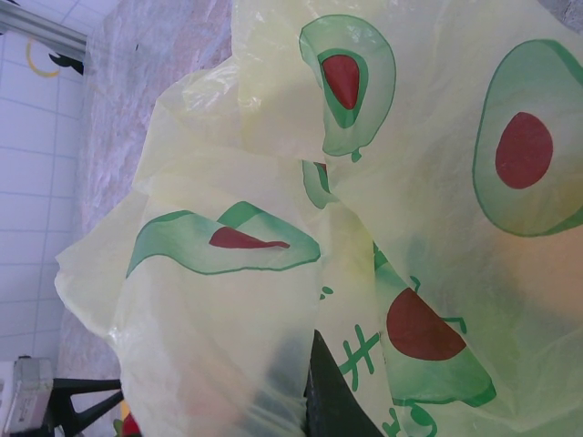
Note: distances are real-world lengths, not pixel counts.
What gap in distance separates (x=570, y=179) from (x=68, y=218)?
828 millimetres

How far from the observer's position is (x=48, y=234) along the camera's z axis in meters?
0.709

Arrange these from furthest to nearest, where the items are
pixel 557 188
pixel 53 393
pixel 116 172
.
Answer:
1. pixel 116 172
2. pixel 53 393
3. pixel 557 188

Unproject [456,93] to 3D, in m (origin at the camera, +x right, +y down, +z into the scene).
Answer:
(0.089, -0.069, 0.195)

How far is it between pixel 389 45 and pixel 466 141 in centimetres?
6.7

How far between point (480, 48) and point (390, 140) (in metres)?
0.066

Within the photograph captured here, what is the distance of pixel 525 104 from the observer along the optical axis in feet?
0.573

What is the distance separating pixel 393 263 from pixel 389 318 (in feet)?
0.106

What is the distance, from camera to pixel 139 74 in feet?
1.664

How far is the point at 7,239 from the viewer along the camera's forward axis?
660mm

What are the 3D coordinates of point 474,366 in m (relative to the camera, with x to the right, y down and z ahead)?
(0.093, 0.077, 0.184)

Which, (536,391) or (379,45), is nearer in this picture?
(536,391)

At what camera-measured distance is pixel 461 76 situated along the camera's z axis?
193mm

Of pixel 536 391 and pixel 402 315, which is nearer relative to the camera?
pixel 536 391

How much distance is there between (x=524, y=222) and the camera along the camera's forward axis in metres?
0.172

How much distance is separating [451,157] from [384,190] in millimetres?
42

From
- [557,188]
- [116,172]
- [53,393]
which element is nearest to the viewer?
[557,188]

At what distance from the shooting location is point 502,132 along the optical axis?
0.592 feet

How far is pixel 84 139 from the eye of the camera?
0.662 meters

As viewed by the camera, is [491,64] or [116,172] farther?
[116,172]

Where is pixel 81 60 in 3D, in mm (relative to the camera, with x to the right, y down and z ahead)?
(-448, -333, 740)

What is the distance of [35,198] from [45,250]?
104mm

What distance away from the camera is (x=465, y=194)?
192mm
